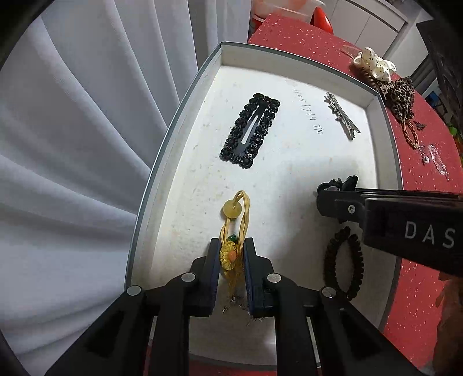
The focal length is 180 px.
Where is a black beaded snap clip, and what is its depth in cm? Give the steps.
Location: (257, 114)
Edge pixels: (234, 122), (264, 136)
Size in the image = √((264 - 234)² + (136 - 122)²) = 33 px
Physical size ≈ 2.9 cm
Distance = focal length × physical size / size in the image = 180 × 2.9 / 33 = 15.8 cm
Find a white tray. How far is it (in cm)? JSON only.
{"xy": [190, 184], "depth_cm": 14.2}
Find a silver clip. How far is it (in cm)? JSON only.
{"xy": [343, 118], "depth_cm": 15.9}
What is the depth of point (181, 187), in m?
0.141
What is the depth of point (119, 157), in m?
0.255
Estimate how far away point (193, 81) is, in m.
0.132
